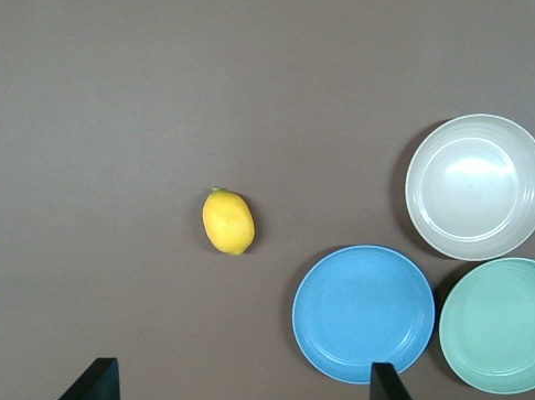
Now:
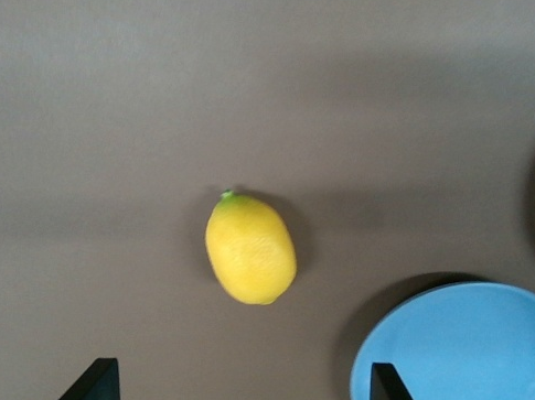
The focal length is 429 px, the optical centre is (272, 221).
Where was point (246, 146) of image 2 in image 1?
[227, 164]
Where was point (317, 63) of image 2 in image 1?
[266, 120]
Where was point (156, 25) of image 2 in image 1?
[181, 100]
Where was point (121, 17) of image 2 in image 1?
[164, 95]
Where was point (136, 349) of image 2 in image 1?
[151, 300]
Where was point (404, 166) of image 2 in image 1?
[317, 178]
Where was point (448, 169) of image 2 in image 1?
[343, 179]
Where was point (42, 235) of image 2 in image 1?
[102, 217]
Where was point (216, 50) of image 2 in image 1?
[212, 113]
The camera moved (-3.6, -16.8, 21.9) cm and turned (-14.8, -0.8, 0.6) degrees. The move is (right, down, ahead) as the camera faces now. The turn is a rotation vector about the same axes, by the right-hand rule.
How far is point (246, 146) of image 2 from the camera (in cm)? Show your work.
Match in image 1: (227, 164)
Lens distortion: small
Without the rotation = (227, 164) rotated by (14.8, 0.8, -0.6) degrees = (229, 45)
Disparity in y = 45 - 146 = -101 px
Pixels from centre = 45 - 221 = -176 px
Depth = (focal length × move down - pixels from centre × move ahead) / disparity = (429 × (-16.8) - (-176) × 21.9) / (-101) = (-7207.2 - (-3854.4)) / (-101) = -3352.8 / (-101) = 33.2 cm
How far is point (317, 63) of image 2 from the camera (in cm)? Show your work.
Match in image 1: (266, 120)
Lens distortion: small
Without the rotation = (266, 120) rotated by (14.8, 0.8, -0.6) degrees = (270, -7)
Disparity in y = -7 - 63 = -70 px
Pixels from centre = -7 - 221 = -228 px
Depth = (focal length × move down - pixels from centre × move ahead) / disparity = (429 × (-16.8) - (-228) × 21.9) / (-70) = (-7207.2 - (-4993.2)) / (-70) = -2214 / (-70) = 31.6 cm
